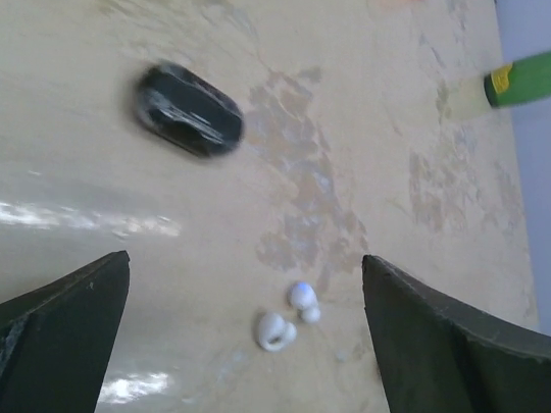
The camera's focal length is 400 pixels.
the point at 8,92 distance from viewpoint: 170 mm.
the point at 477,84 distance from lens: 607 mm.
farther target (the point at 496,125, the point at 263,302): The point at 496,125.
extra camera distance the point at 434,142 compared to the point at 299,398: 202 mm.
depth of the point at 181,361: 210 mm.
